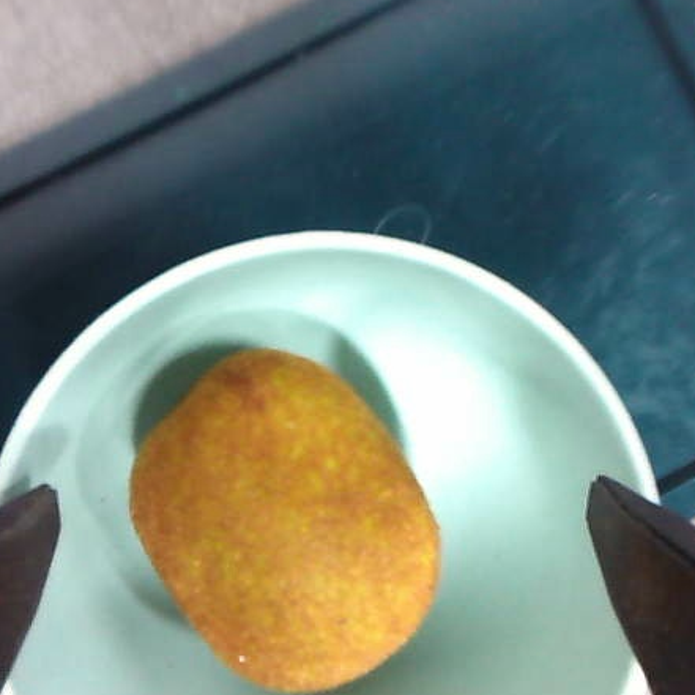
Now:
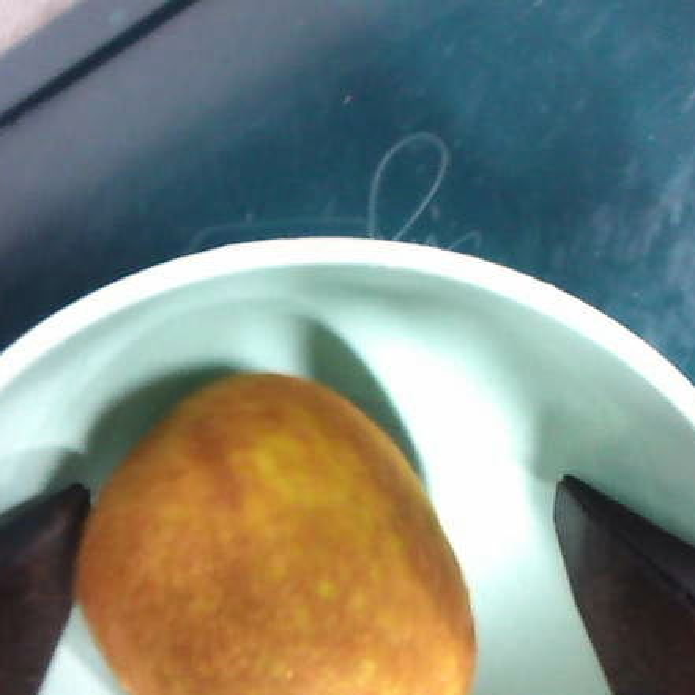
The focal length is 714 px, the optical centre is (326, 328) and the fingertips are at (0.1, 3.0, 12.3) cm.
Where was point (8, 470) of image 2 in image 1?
[75, 436]
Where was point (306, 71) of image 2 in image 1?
[324, 147]
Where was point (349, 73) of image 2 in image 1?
[357, 153]
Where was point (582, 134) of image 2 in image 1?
[537, 219]
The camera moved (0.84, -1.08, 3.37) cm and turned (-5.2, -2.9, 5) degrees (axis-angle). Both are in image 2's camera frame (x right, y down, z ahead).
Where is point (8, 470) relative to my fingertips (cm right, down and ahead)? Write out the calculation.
Same point in image 1: (75, 436)
Lens distortion: small
Without the rotation = (75, 436) rotated by (5.2, 2.9, -5) degrees = (125, 389)
Disparity in x = 125 - 8 = 117 px
Pixels from centre = 125 - 326 = -201 px
Depth = (focal length * move right - pixels from centre * move ahead) / disparity = (714 * 0.84 - (-201) * 3.37) / 117 = (599.76 - (-677.37)) / 117 = 1277.13 / 117 = 10.9 cm
Right of the camera = (x - centre x) * depth / focal length = (8 - 326) * 10.9 / 714 = -4.9 cm
Down from the camera = (y - centre y) * depth / focal length = (470 - 328) * 10.9 / 714 = 2.2 cm
From the fingertips = (right, down, depth) - fingertips = (-4.9, 2.2, 10.9) - (0.1, 3.0, 12.3) = (-5.0, -0.8, -1.4) cm
Between the fingers? maybe
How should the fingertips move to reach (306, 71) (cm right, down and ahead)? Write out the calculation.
Same point in image 1: (324, 147)
Lens distortion: small
Without the rotation = (324, 147) rotated by (5.2, 2.9, -5) degrees = (341, 75)
Disparity in x = 341 - 306 = 35 px
Pixels from centre = 341 - 326 = 15 px
Depth = (focal length * move right - pixels from centre * move ahead) / disparity = (714 * 0.84 - 15 * 3.37) / 35 = (599.76 - 50.55) / 35 = 549.21 / 35 = 15.7 cm
Right of the camera = (x - centre x) * depth / focal length = (306 - 326) * 15.7 / 714 = -0.4 cm
Down from the camera = (y - centre y) * depth / focal length = (71 - 328) * 15.7 / 714 = -5.7 cm
From the fingertips = (right, down, depth) - fingertips = (-0.4, -5.7, 15.7) - (0.1, 3.0, 12.3) = (-0.5, -8.7, 3.4) cm
Between the fingers? no
